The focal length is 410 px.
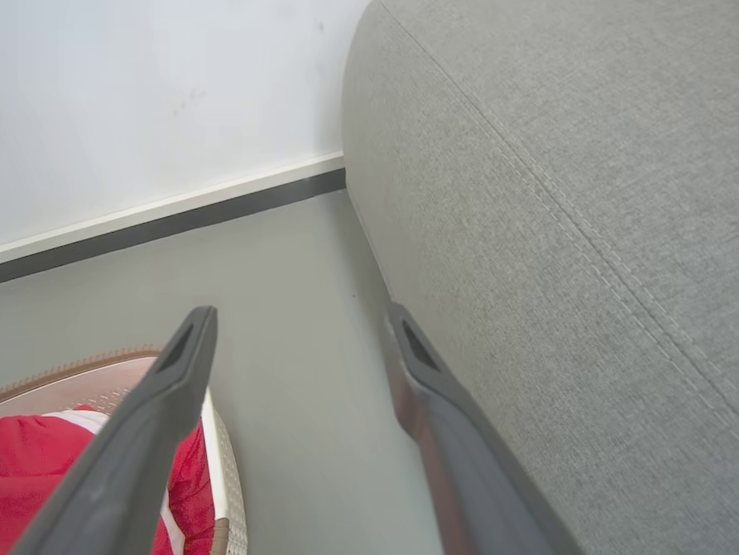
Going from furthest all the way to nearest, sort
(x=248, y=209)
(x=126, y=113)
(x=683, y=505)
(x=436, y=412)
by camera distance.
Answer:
(x=248, y=209), (x=126, y=113), (x=683, y=505), (x=436, y=412)

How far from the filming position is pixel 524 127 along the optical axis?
23.7 cm

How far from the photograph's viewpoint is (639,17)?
24.7cm

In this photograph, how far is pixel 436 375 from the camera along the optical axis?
90mm

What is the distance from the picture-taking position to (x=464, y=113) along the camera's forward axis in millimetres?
269

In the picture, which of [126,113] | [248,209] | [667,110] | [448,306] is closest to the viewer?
[667,110]

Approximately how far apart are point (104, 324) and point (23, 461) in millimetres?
340

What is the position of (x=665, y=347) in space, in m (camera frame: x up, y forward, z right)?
(-0.027, 0.165, 0.113)

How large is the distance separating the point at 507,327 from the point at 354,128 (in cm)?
29.5

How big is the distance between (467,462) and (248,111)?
1.929ft

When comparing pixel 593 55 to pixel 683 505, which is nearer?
pixel 683 505

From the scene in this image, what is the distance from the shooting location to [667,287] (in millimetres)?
172

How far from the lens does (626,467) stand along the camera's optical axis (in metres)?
0.168

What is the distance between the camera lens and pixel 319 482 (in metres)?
0.422

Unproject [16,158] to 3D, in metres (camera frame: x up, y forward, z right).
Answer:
(0.167, 0.496, -0.483)

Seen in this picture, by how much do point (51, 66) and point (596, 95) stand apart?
561 millimetres

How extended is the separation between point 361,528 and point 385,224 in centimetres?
30.4

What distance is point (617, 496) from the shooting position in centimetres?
17.1

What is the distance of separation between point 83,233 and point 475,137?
620 millimetres

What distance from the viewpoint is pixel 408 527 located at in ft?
1.295

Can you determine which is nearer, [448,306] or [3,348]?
[448,306]

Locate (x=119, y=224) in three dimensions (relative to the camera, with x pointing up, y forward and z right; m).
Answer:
(0.088, 0.606, -0.399)

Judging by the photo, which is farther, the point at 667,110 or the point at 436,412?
the point at 667,110
